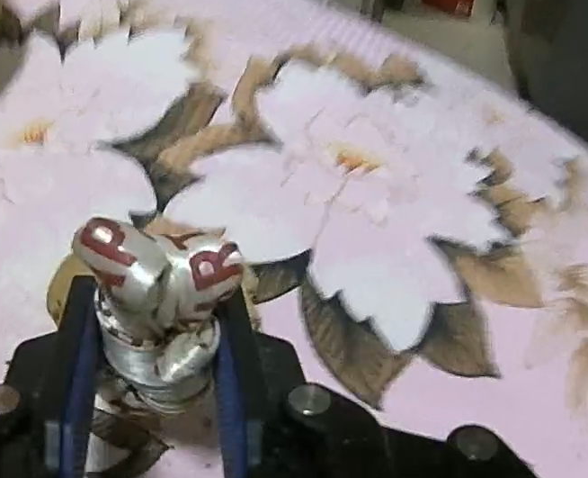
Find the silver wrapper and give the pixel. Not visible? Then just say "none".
(160, 297)
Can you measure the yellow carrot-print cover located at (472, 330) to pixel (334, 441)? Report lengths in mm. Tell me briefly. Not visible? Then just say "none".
none
